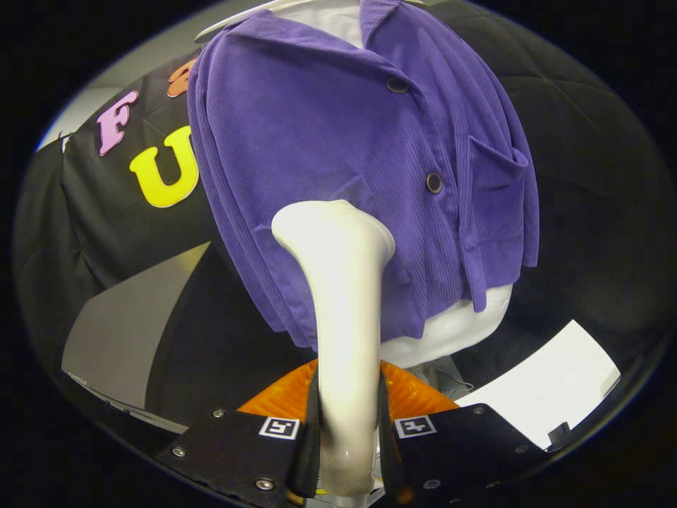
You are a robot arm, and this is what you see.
<question>How far does the white steamer at (339, 297) lie from the point of view of this shot?</question>
<answer>11.8 centimetres.</answer>
<question>What's the depth to the surface at (182, 166)?</question>
<answer>63.4 centimetres.</answer>
<question>From the camera, how far is the white mannequin at (452, 331)?</question>
<answer>29.1 centimetres.</answer>
